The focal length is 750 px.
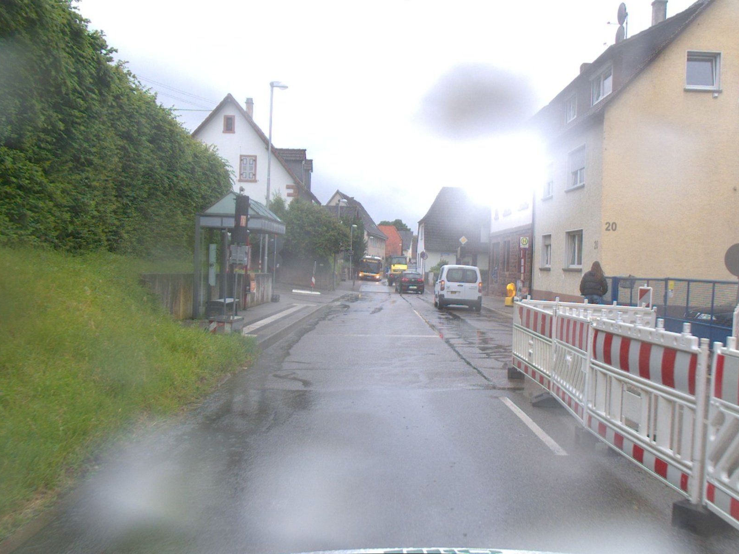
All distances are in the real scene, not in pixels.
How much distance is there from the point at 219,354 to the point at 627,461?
7.02 metres

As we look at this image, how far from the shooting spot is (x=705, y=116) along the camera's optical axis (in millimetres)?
23904

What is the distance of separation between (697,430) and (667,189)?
69.1 feet

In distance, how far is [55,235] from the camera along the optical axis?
14357 mm

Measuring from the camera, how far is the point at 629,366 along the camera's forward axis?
583 cm

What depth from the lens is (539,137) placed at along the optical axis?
37.2m

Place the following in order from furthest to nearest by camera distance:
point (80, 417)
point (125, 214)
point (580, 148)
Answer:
point (580, 148) > point (125, 214) > point (80, 417)

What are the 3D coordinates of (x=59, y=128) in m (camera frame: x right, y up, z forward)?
(-5.49, 2.51, 13.48)

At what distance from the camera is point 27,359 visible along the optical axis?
7.07 metres

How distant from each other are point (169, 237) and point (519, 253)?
19.9 m

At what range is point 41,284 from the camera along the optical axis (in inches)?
359

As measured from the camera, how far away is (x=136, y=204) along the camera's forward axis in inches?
769

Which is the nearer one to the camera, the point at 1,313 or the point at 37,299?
the point at 1,313

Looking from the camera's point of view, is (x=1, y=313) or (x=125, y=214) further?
(x=125, y=214)

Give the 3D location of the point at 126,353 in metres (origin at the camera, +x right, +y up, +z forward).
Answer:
(-2.63, -0.79, 8.23)

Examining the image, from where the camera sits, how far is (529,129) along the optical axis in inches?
1560

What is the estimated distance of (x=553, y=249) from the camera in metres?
30.4

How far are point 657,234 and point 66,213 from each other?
58.4 ft

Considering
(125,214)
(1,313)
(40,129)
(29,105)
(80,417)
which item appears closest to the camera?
(80,417)

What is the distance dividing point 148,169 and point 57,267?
8312 millimetres

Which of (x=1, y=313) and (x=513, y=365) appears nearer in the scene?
(x=1, y=313)

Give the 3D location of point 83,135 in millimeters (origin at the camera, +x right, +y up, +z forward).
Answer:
(-5549, 2633, 14754)

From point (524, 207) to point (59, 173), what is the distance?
85.5 ft
